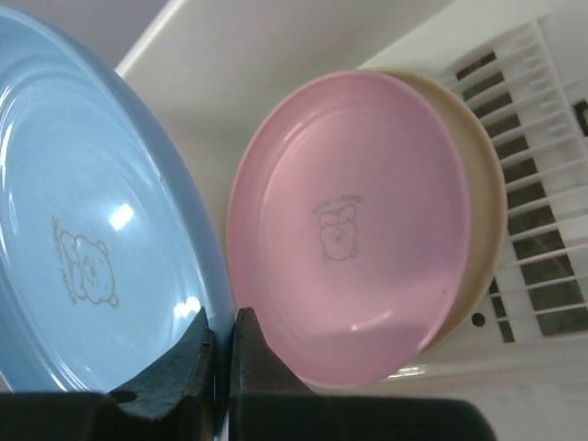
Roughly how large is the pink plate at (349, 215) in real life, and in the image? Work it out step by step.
Physical span ~ 19.3 cm
Edge pixels: (348, 72), (348, 386)
Span in the image = 386 - 72 = 314 px
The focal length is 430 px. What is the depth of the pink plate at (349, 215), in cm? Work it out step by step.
Depth = focal length * physical span / span in the image = 430 * 19.3 / 314 = 26.4 cm
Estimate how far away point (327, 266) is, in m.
0.295
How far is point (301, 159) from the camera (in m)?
0.311
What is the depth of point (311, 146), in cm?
30.3
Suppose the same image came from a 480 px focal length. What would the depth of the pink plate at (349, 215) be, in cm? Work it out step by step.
Depth = focal length * physical span / span in the image = 480 * 19.3 / 314 = 29.5 cm
